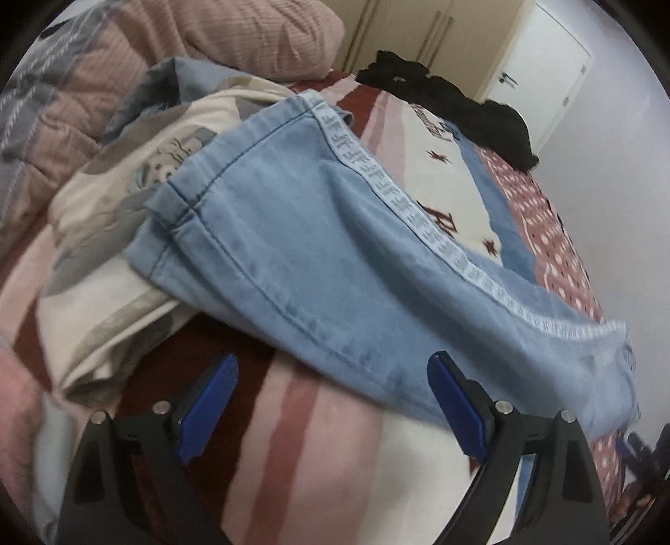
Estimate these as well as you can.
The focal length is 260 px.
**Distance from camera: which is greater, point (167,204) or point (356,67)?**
point (356,67)

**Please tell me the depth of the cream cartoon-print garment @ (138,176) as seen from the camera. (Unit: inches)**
4

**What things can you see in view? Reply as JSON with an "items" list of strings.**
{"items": ["light blue denim garment", "cream and grey cloth with a cartoon print", "striped pink, brown and cream bed cover", "puffy pink bedding", "black cloth", "cream cupboard doors", "white door", "white wall", "black gripper fingers with blue pads"]}

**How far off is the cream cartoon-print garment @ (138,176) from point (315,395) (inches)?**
6

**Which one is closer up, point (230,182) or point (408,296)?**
point (230,182)

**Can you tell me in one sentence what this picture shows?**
A light blue denim garment lies across a striped bed cover beside a cream cartoon-print cloth, with your black gripper fingers and their blue pads in the foreground and a white door and cupboard behind.

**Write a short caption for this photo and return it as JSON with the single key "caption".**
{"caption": "Light blue denim garment laid across a striped bed cover in front of an open gripper"}

